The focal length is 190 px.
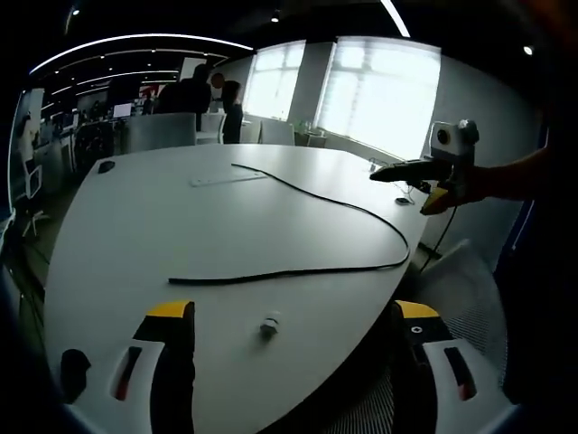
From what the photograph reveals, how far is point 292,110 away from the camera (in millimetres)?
3144

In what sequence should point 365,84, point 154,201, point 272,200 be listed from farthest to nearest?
point 365,84 → point 272,200 → point 154,201

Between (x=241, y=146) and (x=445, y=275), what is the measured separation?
4.008 ft

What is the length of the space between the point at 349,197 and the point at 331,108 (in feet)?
8.352

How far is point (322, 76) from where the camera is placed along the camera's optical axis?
250.4cm

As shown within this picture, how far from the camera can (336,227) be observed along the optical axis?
502 millimetres

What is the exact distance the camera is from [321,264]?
36.2 centimetres

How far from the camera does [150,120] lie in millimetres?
764

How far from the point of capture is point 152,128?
2.585 feet

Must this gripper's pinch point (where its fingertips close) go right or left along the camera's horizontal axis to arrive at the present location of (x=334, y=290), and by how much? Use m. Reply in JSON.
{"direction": "right", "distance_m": 0.070}

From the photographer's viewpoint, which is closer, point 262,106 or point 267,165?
point 267,165

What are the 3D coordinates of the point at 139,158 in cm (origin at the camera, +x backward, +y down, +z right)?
(-67.3, -29.2, -74.1)

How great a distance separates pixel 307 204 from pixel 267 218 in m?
0.164

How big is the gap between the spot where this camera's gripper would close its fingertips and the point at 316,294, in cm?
19.4

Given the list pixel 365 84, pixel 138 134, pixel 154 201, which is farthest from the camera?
pixel 365 84

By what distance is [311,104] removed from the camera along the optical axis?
282.5 cm

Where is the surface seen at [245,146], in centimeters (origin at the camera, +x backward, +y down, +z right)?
(-117.2, -47.5, -31.1)

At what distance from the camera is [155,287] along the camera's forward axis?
0.221 metres

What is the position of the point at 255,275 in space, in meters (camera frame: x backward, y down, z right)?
(-0.300, 0.092, -0.061)

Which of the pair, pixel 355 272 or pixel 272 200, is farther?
pixel 272 200

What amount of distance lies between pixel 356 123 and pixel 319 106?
75.2 centimetres

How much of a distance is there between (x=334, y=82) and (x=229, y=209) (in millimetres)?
3036

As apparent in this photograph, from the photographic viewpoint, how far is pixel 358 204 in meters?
0.686

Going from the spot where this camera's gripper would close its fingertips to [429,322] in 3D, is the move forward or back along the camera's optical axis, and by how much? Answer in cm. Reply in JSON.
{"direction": "back", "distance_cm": 4.6}

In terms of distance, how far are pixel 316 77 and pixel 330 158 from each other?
2.271 metres

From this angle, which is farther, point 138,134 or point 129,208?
point 138,134

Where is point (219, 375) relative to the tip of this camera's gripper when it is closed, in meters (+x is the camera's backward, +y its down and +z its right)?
(-0.034, 0.118, -0.086)
